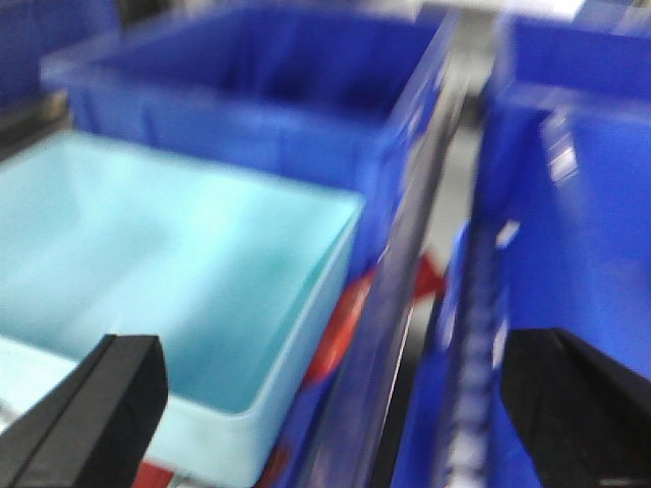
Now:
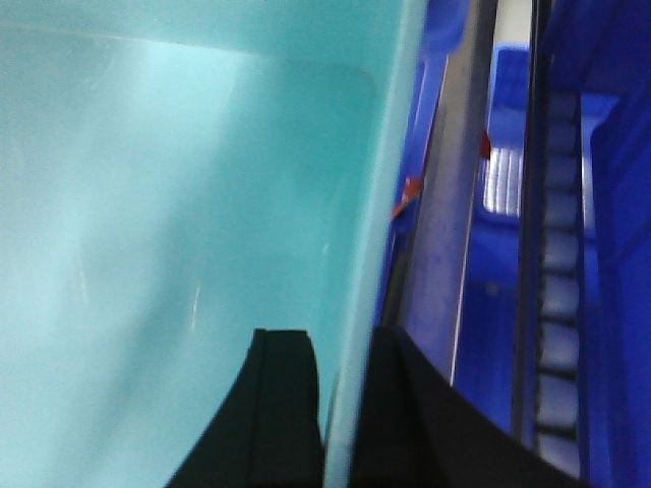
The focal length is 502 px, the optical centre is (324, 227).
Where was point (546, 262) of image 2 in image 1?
[473, 319]
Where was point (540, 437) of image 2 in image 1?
[461, 432]
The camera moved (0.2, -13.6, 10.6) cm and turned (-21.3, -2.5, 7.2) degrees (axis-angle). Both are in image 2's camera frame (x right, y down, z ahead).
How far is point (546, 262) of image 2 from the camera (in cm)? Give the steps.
Same point in image 1: (473, 319)
Lens distortion: small
Without the rotation = (473, 319) rotated by (21.3, 2.5, -7.2) degrees = (497, 109)
Shift in y = 109 - 262 = -153 px
Pixels from centre = 109 - 227 = -118 px
Depth = (focal length · move down - pixels from centre · move ahead) / shift = (502 · (-13.6) - (-118) · 10.6) / (-153) = (-6827.2 - (-1250.8)) / (-153) = -5576.4 / (-153) = 36.4 cm
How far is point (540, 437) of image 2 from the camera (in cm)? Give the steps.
Same point in image 1: (461, 432)
Lens distortion: small
Without the rotation = (461, 432) rotated by (21.3, 2.5, -7.2) degrees = (487, 218)
Shift in y = 218 - 437 = -219 px
Pixels from centre = 218 - 227 = -9 px
Depth = (focal length · move down - pixels from centre · move ahead) / shift = (502 · (-13.6) - (-9) · 10.6) / (-219) = (-6827.2 - (-95.4)) / (-219) = -6731.8 / (-219) = 30.7 cm
